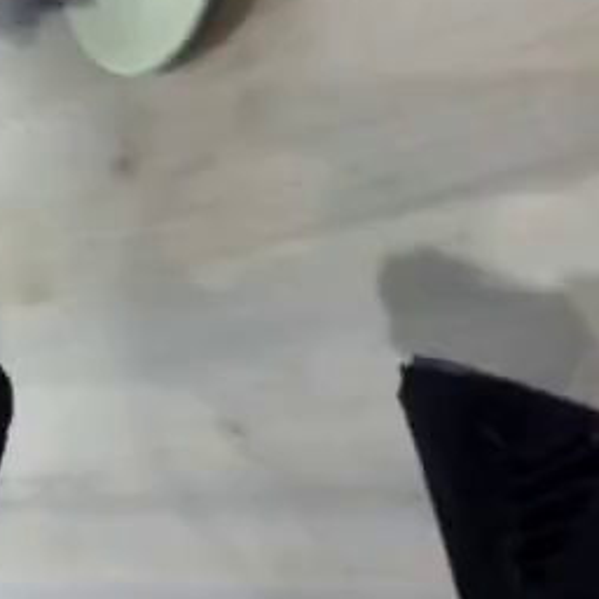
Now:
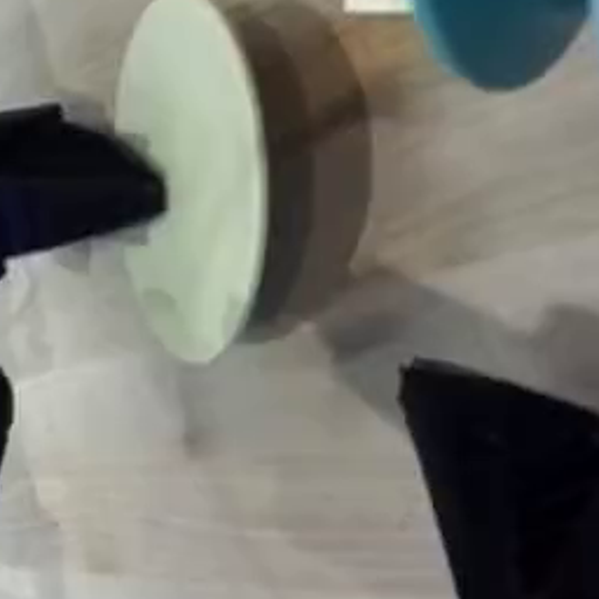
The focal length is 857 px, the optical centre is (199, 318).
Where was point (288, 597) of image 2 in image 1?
[203, 270]
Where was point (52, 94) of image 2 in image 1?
out of view
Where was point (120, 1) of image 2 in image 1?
out of view
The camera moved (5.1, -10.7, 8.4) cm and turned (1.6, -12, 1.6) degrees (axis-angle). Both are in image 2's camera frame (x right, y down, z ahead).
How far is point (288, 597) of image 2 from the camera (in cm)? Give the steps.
In image 1: (203, 270)
Lens distortion: small
Corrected for the turn = (203, 270) rotated by (-1.6, 12, -1.6) degrees = (384, 291)
Shift in y = 291 - 597 = -306 px
Pixels from centre = 291 - 318 = -27 px
Depth = (focal length × move down - pixels from centre × move ahead) / shift = (857 × (-10.7) - (-27) × 8.4) / (-306) = (-9169.9 - (-226.8)) / (-306) = -8943.1 / (-306) = 29.2 cm
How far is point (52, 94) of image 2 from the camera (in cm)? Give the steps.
In image 1: out of view, so can't triangulate
Depth ≈ 35.4 cm
